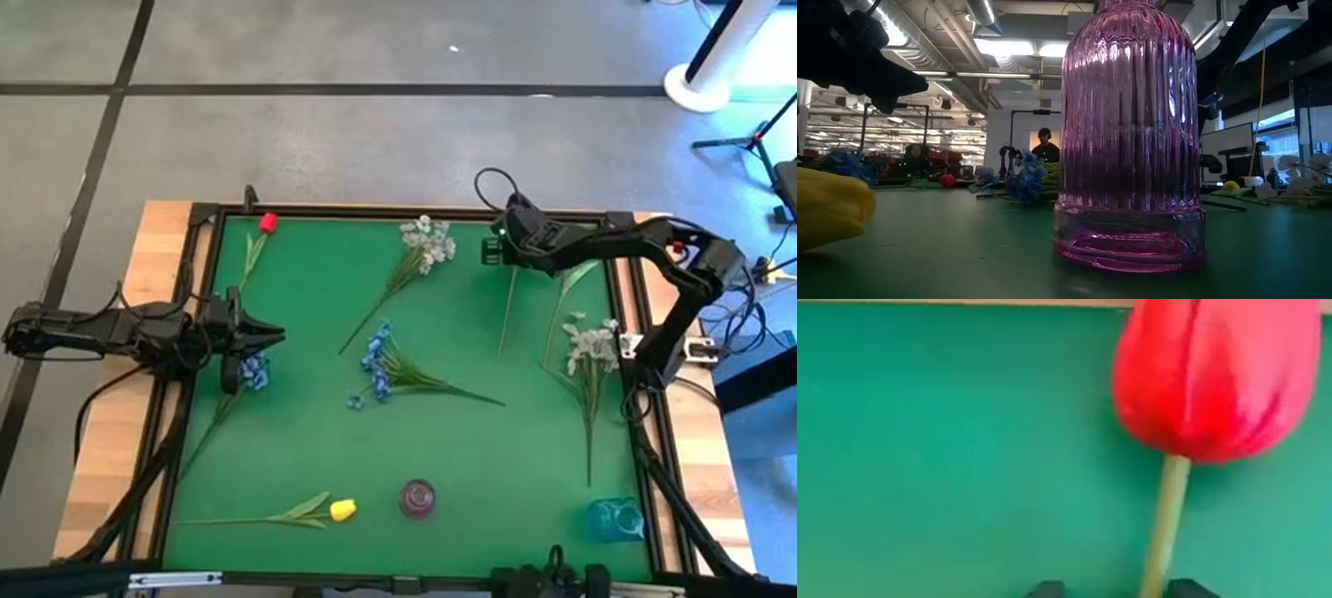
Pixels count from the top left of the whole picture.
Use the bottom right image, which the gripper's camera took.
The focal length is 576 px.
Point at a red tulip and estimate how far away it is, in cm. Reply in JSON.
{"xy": [1218, 327], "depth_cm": 8.6}
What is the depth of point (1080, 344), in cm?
12.0
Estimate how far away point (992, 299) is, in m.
0.123
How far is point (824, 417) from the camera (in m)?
0.119
